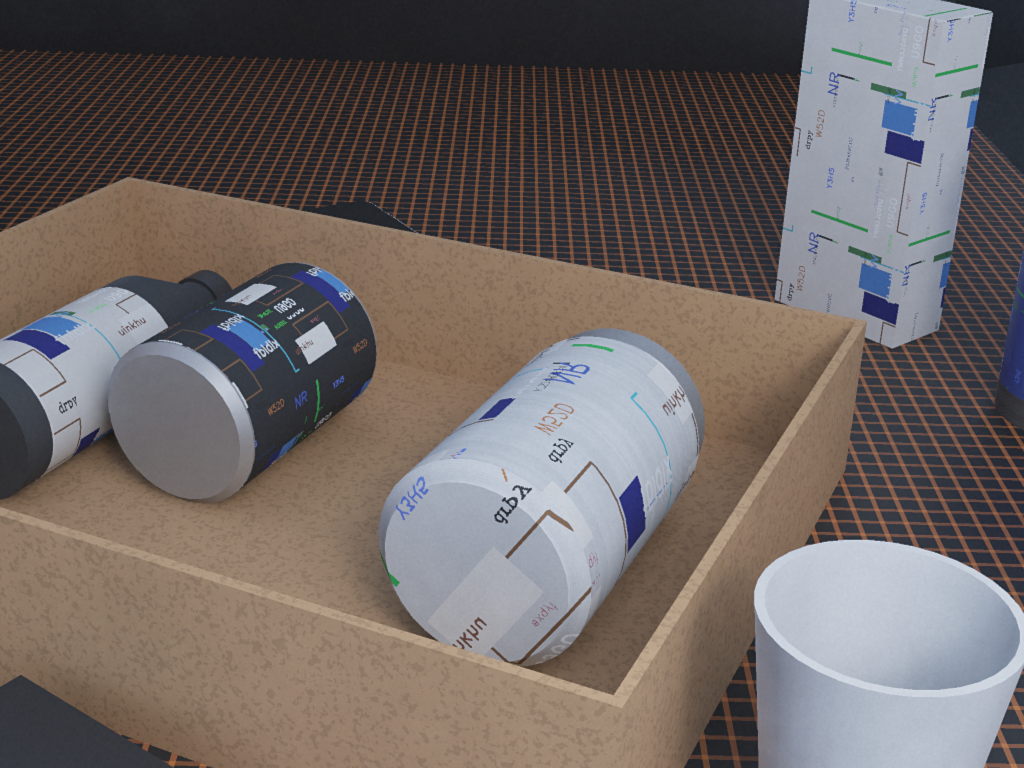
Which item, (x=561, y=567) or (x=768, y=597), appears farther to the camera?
(x=561, y=567)

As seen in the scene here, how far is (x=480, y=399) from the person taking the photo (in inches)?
28.78

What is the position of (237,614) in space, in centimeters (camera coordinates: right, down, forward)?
(-8.4, 7.1, 45.5)

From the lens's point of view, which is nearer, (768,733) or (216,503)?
(768,733)

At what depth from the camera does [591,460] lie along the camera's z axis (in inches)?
20.70

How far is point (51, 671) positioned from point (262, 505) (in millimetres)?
146

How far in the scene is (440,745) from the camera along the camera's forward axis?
1.444ft

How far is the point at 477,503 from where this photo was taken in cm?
50.4

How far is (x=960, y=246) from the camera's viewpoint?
37.61 inches

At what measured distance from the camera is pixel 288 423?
0.628 metres

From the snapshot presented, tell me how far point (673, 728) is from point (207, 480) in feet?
0.799

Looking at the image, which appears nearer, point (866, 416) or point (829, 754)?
point (829, 754)

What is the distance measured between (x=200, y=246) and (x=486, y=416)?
30.5 cm

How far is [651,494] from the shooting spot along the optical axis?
553 mm

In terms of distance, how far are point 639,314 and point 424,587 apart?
215 mm

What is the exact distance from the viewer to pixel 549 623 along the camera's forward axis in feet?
1.677

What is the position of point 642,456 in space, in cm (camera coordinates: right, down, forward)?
(4.9, 2.7, 55.1)
